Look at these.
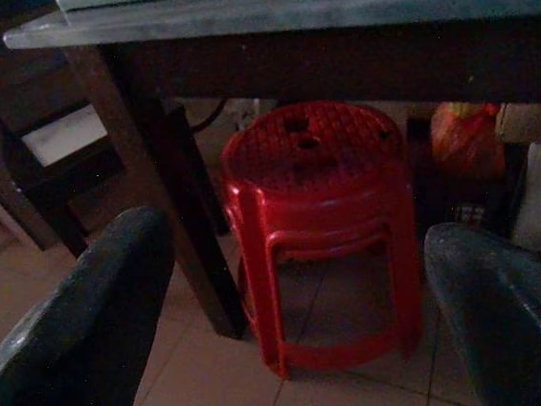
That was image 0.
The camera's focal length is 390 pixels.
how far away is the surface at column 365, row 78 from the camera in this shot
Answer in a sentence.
The surface at column 365, row 78 has a depth from the camera of 345mm.

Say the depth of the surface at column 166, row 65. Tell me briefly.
The depth of the surface at column 166, row 65 is 437mm.

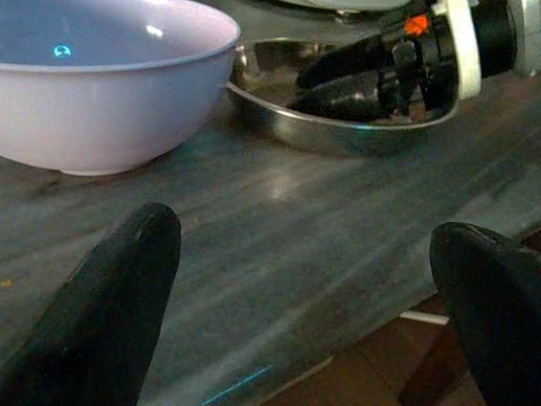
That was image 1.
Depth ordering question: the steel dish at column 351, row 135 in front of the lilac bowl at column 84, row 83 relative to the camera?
No.

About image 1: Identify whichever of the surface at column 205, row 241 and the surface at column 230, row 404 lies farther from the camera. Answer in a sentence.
Of the surface at column 205, row 241 and the surface at column 230, row 404, the one with the larger depth is the surface at column 205, row 241.

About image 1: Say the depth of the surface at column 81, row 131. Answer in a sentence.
The camera depth at the surface at column 81, row 131 is 151mm.

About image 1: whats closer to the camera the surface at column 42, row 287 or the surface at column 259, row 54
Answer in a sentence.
Of the two, the surface at column 42, row 287 and the surface at column 259, row 54, the one nearest the camera is the surface at column 42, row 287.

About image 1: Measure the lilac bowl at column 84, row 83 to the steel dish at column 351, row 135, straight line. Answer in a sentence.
Taking depth into account, the lilac bowl at column 84, row 83 and the steel dish at column 351, row 135 are 140mm apart.

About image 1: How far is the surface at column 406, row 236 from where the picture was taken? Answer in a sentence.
The camera depth at the surface at column 406, row 236 is 193mm.

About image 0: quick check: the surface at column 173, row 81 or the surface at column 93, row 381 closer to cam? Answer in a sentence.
The nearer to the camera, of the surface at column 173, row 81 and the surface at column 93, row 381, is the surface at column 93, row 381.

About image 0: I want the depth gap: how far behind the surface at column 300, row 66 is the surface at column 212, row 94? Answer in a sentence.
The difference in camera distance, the surface at column 212, row 94 minus the surface at column 300, row 66, is 75mm.

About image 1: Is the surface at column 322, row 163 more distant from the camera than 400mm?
No.

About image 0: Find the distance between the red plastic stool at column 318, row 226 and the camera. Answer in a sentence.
As far as I can tell, the red plastic stool at column 318, row 226 is 536mm from the camera.

